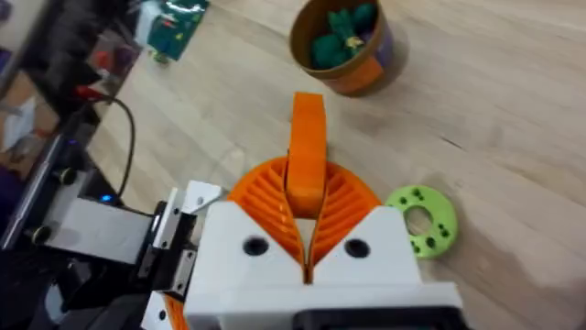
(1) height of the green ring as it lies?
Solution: It stands 0.8 inches high.
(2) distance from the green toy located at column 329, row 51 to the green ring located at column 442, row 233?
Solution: Straight line: 11.9 inches.
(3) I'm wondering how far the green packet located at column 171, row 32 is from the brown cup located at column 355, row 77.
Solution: About 22.9 inches apart.
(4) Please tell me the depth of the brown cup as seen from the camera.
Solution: Roughly 18.9 inches.
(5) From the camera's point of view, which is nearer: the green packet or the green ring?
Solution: That would be the green ring.
